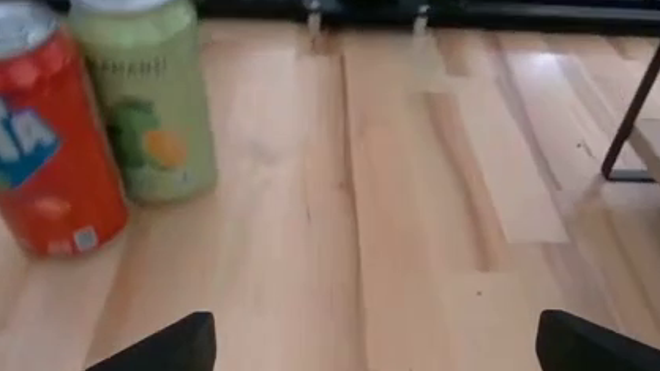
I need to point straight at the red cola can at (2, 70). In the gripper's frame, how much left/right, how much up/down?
15 centimeters left; 5 centimeters up
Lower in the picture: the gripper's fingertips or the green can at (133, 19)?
The gripper's fingertips
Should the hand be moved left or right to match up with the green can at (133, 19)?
Left
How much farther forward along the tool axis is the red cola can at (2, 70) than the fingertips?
~13 centimeters
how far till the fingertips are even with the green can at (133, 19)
~17 centimeters
